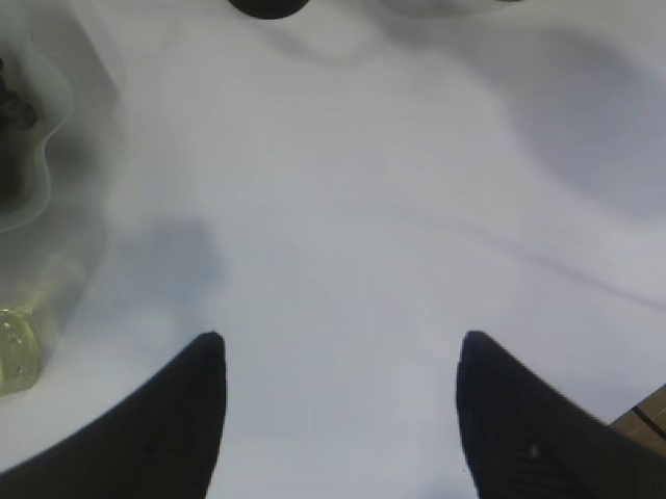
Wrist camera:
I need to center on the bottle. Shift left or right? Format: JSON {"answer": "left"}
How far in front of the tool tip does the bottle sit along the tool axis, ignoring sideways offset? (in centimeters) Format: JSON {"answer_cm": 17.6}
